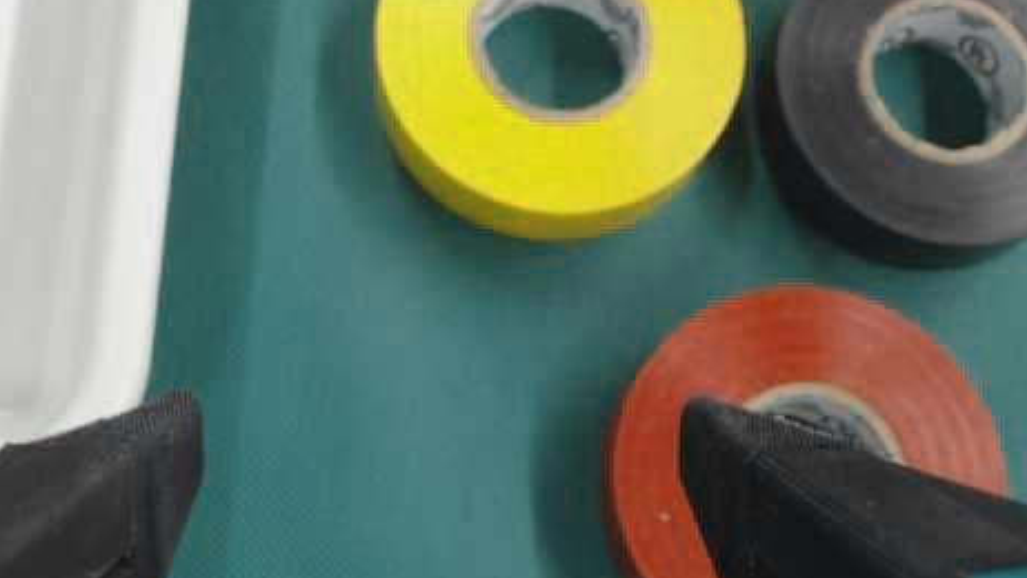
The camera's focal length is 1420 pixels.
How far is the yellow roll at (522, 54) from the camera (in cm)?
28.6
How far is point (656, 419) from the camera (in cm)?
26.8
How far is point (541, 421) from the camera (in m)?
0.28
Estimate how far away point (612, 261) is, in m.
0.29
